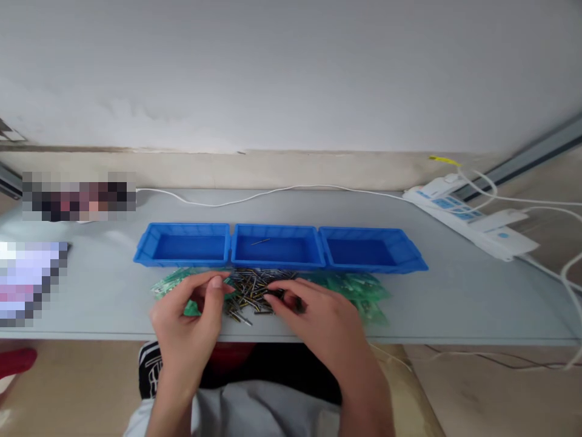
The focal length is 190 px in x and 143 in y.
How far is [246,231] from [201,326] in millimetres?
211

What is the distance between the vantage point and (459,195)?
2.034ft

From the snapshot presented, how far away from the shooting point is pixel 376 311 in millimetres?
320

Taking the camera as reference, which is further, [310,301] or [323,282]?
[323,282]

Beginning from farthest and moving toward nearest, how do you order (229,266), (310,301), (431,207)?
1. (431,207)
2. (229,266)
3. (310,301)

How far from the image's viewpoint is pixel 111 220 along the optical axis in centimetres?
31.4

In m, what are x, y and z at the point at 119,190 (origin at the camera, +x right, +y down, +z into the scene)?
(-0.362, -0.079, 0.327)

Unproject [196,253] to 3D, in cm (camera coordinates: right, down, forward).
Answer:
(-17.9, 9.1, 33.1)

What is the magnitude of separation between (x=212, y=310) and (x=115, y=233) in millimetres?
321

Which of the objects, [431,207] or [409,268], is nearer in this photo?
[409,268]

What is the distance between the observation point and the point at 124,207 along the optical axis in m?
0.334

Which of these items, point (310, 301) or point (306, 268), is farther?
point (306, 268)

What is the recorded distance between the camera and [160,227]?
0.982 feet

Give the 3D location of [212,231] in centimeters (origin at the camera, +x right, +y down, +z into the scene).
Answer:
(-14.6, 3.2, 33.3)

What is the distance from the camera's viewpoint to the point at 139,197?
0.351 metres

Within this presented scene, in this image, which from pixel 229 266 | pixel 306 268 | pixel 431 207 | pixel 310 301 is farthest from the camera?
pixel 431 207

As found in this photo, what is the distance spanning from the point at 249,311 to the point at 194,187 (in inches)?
14.46

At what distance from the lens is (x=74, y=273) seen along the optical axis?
0.917 feet

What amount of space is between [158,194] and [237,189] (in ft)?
0.620

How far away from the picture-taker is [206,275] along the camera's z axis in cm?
19.8

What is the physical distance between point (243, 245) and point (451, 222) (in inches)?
17.45

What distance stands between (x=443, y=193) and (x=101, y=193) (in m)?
0.738

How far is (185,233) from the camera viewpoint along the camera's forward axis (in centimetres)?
32.7
